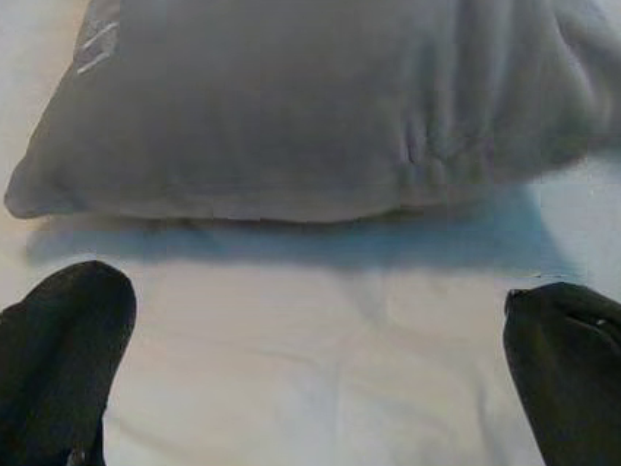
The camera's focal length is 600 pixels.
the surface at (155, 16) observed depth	209 millimetres.
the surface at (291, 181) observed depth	236 millimetres.
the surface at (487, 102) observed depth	219 millimetres.
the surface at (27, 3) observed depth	406 millimetres.
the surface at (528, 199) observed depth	295 millimetres.
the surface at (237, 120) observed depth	215 millimetres.
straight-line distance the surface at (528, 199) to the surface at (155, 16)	189 millimetres.
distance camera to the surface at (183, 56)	207 millimetres.
